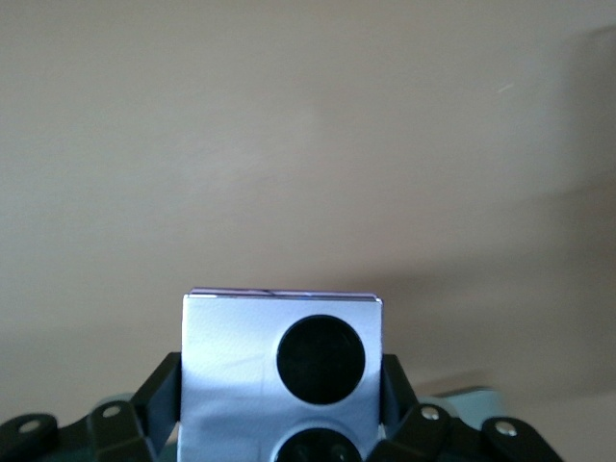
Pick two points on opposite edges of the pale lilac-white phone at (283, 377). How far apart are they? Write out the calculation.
Physical size ≈ 7.3 cm
Opposite edges: (181, 374), (379, 380)
Size in pixels = sqrt((379 - 181)^2 + (380 - 374)^2) = 198 px
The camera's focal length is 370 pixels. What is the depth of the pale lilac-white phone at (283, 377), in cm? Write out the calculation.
Depth = focal length * physical size / size in pixels = 370 * 7.3 / 198 = 13.6 cm
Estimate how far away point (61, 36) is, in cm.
36.2
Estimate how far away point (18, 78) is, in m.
0.365
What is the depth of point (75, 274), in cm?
37.5
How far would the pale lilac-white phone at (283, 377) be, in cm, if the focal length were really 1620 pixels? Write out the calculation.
Depth = focal length * physical size / size in pixels = 1620 * 7.3 / 198 = 59.7 cm
